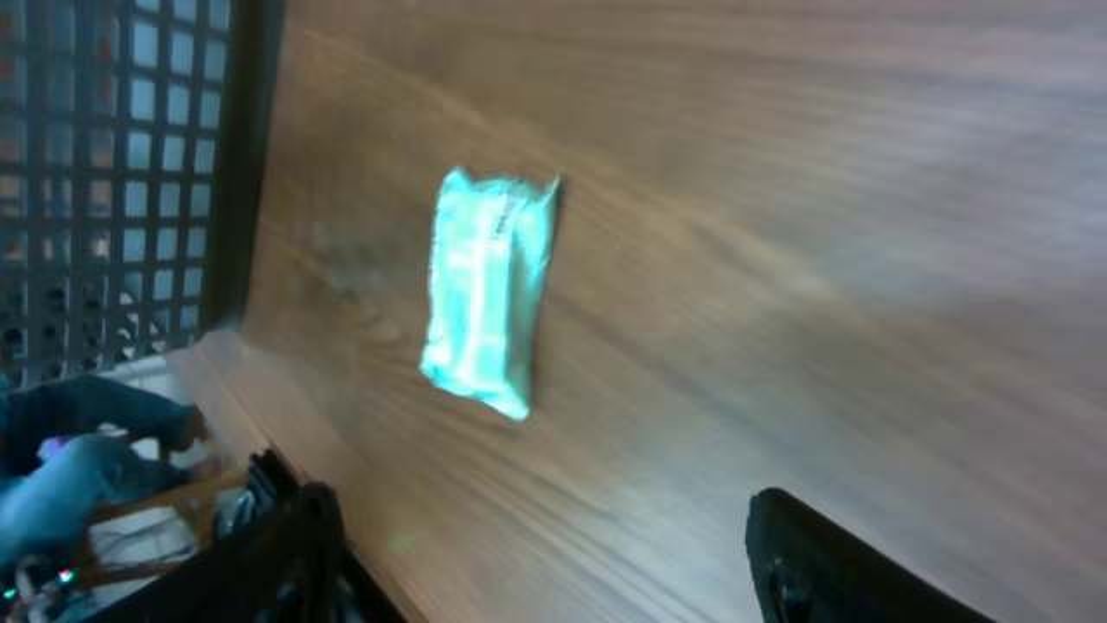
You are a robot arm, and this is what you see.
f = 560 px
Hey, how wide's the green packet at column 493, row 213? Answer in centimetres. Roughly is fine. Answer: 7 centimetres.
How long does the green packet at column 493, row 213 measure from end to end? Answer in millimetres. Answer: 127 millimetres.
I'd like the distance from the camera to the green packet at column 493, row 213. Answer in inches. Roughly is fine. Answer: 12 inches.
